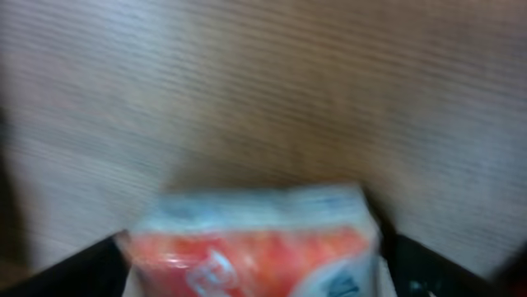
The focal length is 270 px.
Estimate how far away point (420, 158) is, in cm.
8.9
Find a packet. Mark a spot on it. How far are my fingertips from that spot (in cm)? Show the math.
Where the fingertips would meet: at (260, 245), depth ≈ 9.5 cm
Packet: at (251, 248), depth ≈ 7.3 cm
Forward = object depth - fingertip depth = 7.3 - 9.5 = -2.2 cm
Right of the fingertips ≈ -0.2 cm
Down from the fingertips ≈ -0.7 cm
Total distance = √(forward² + right² + down²) = √((-2.2)² + (-0.2)² + (-0.7)²) = 2.3 cm
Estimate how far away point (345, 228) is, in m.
0.074
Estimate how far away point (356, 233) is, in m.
0.073
